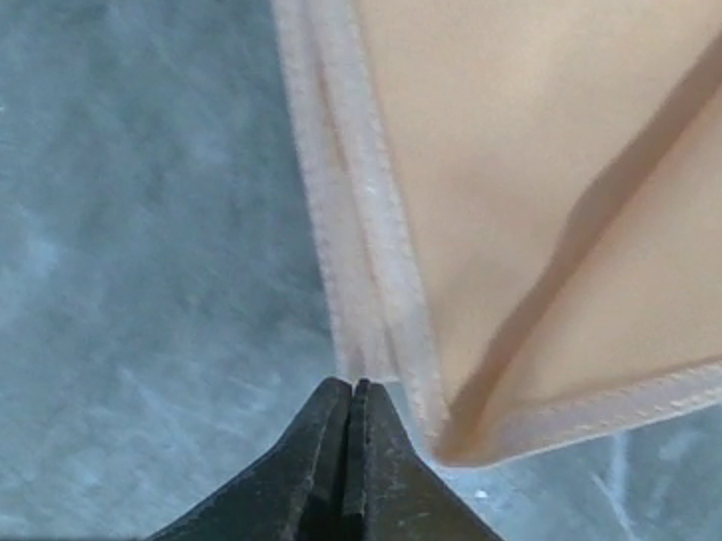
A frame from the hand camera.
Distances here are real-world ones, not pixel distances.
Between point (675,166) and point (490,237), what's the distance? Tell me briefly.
Best guess: 0.036 meters.
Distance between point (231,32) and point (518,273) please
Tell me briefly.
My estimate is 0.067 meters.
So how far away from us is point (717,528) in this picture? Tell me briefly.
Looks like 0.180 meters.
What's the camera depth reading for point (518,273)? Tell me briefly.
The camera is 0.159 meters from point (518,273).
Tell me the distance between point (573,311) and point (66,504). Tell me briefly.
Roughly 0.108 meters in a straight line.
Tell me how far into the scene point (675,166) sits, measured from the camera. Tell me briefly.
Estimated at 0.153 meters.
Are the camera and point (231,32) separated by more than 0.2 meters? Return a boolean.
False
